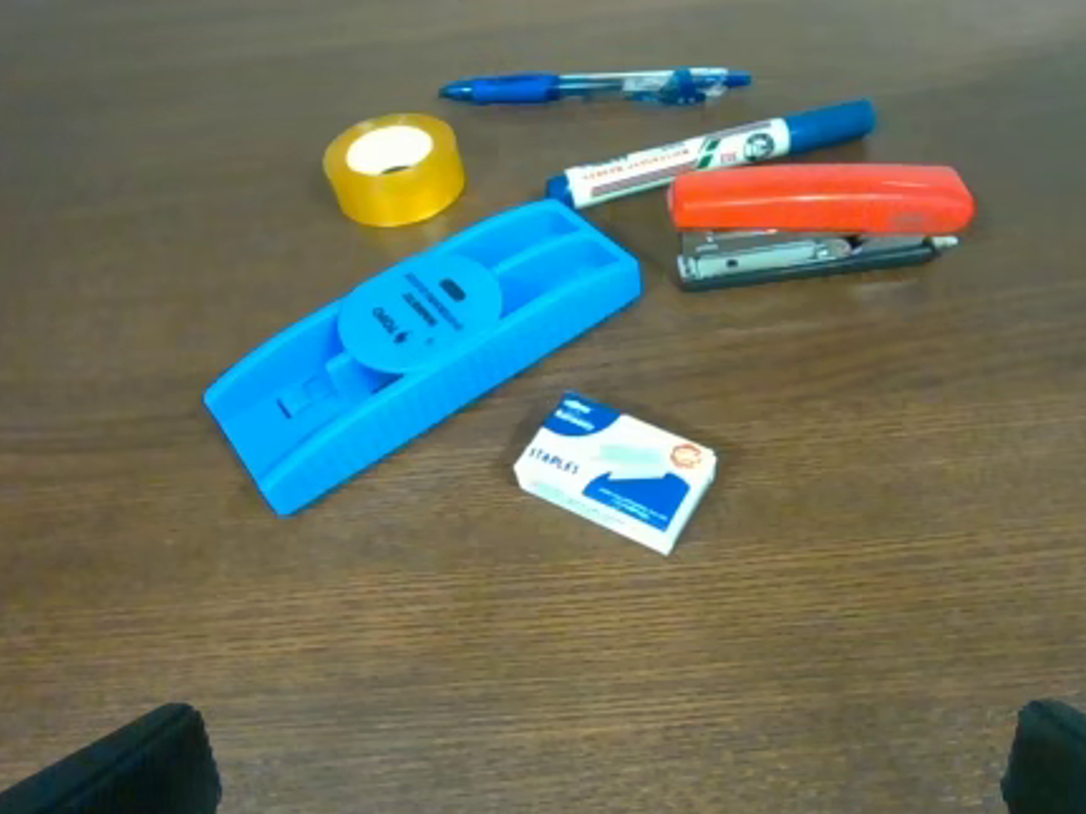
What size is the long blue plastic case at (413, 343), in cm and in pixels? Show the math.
True span: about 14.1 cm
Edges: (237, 454), (596, 230)
Span in the image = sqrt((596 - 237)^2 + (454 - 230)^2) = 423 px
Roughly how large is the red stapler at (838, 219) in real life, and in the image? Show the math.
True span: about 9.8 cm
Edges: (681, 232), (970, 209)
Span in the image = sqrt((970 - 681)^2 + (232 - 209)^2) = 290 px
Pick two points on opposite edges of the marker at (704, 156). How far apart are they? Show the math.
True span: about 13.9 cm
Edges: (548, 195), (873, 115)
Span in the image = sqrt((873 - 548)^2 + (195 - 115)^2) = 335 px
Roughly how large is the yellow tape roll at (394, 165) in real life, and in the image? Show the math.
True span: about 5.2 cm
Edges: (334, 185), (459, 154)
Span in the image = sqrt((459 - 334)^2 + (185 - 154)^2) = 129 px
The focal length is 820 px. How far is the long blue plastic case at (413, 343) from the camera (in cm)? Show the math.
Depth = focal length * true span / span in the image = 820 * 14.1 / 423 = 27.3 cm
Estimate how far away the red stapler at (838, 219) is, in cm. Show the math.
Depth = focal length * true span / span in the image = 820 * 9.8 / 290 = 27.7 cm
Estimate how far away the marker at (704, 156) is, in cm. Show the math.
Depth = focal length * true span / span in the image = 820 * 13.9 / 335 = 34.0 cm
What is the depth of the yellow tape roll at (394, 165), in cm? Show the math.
Depth = focal length * true span / span in the image = 820 * 5.2 / 129 = 33.1 cm
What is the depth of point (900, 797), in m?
0.192
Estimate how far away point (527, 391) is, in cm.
27.5
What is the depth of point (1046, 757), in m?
0.089
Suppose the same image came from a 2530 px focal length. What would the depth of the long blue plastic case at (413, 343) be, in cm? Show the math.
Depth = focal length * true span / span in the image = 2530 * 14.1 / 423 = 84.3 cm
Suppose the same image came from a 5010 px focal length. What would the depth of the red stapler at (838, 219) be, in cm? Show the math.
Depth = focal length * true span / span in the image = 5010 * 9.8 / 290 = 169.3 cm
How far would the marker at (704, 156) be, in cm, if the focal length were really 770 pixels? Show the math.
Depth = focal length * true span / span in the image = 770 * 13.9 / 335 = 31.9 cm
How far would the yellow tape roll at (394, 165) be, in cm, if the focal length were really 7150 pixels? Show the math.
Depth = focal length * true span / span in the image = 7150 * 5.2 / 129 = 288.2 cm
